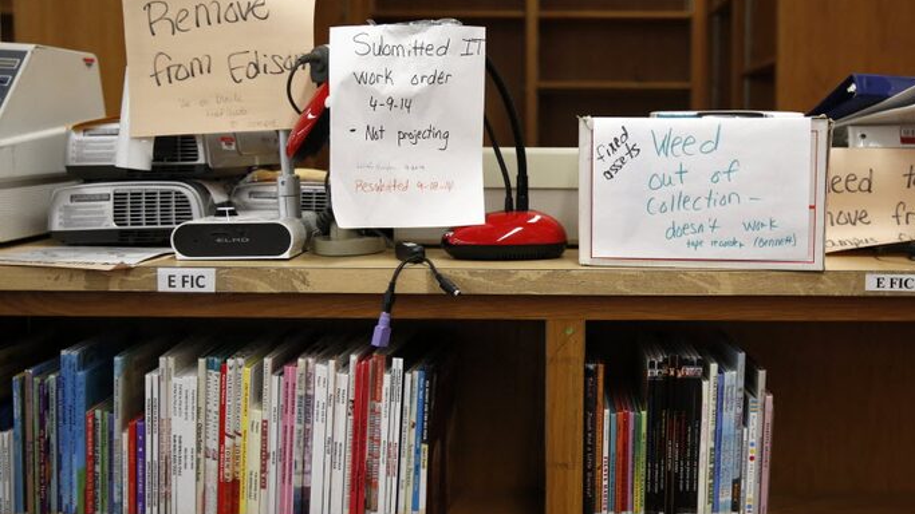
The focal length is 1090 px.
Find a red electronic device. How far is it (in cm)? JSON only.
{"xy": [465, 240], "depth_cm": 146.7}
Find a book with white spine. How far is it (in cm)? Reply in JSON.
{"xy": [272, 438], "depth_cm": 148.5}
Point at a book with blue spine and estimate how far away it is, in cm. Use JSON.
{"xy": [122, 415], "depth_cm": 150.1}
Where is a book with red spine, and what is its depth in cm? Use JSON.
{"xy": [351, 463], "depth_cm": 148.8}
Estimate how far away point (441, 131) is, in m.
1.47
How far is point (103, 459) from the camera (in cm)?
151.0
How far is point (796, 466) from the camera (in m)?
1.79
